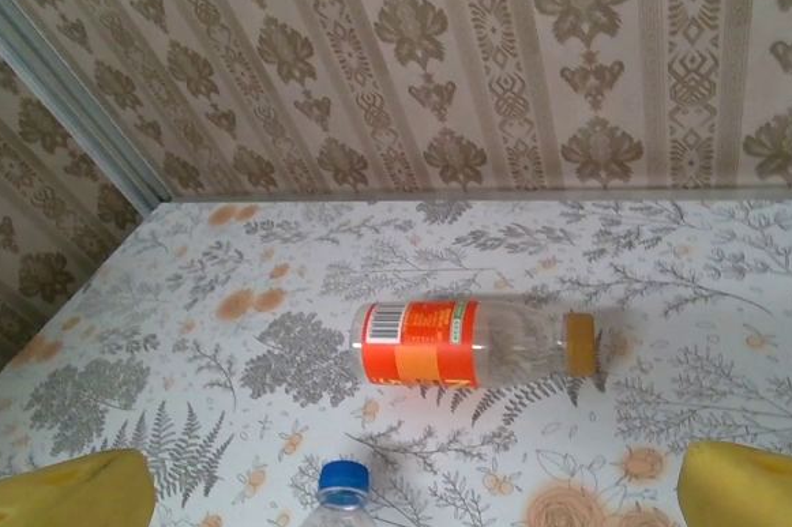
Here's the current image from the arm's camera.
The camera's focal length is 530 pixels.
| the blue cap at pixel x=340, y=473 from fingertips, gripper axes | 40 millimetres to the left; 167 millimetres down; 160 millimetres forward |
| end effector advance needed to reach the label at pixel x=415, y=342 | 223 millimetres |
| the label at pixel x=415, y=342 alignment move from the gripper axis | 5 millimetres to the right; 118 millimetres down |
